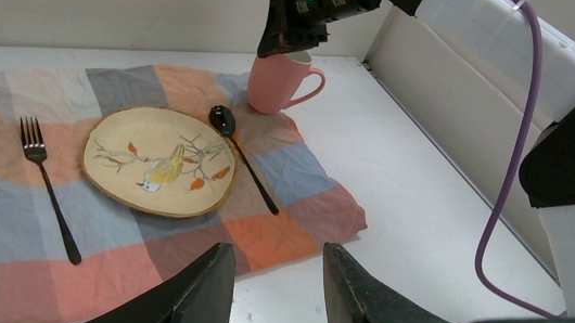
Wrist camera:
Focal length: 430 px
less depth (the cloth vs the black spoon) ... cloth
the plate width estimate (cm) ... 19
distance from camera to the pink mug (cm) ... 63
